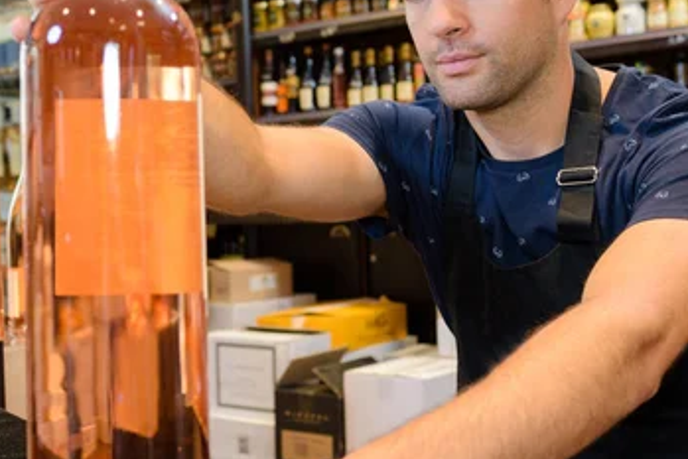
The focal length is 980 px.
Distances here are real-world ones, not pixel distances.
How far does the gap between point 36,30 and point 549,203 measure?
0.99 m

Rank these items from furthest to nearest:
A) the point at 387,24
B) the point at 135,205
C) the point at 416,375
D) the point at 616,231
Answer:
1. the point at 387,24
2. the point at 416,375
3. the point at 616,231
4. the point at 135,205

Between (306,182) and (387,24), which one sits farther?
(387,24)

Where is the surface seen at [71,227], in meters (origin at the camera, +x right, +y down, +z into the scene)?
(-0.15, 0.00, 0.54)

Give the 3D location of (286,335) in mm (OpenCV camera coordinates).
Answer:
(-185, 343, 3171)

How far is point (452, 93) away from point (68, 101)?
40.2 inches

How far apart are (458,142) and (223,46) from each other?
3010 mm

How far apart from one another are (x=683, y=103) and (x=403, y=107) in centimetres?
49

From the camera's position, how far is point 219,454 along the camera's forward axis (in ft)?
10.6

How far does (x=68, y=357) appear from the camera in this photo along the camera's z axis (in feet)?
1.82

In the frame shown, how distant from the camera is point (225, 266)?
368cm

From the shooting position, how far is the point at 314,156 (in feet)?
4.80

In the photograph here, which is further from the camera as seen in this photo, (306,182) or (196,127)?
(306,182)

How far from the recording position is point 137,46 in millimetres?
561

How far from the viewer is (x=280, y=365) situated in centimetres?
307

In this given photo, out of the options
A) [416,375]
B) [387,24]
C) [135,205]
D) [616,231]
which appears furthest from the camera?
[387,24]

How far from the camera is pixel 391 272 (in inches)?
153

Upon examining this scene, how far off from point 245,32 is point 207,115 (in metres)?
3.09

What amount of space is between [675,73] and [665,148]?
2260mm

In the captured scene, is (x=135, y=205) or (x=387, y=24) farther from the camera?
(x=387, y=24)

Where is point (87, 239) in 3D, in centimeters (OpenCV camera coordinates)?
(-14, 1, 54)

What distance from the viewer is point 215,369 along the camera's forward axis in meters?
3.26

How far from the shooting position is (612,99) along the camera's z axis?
141 cm
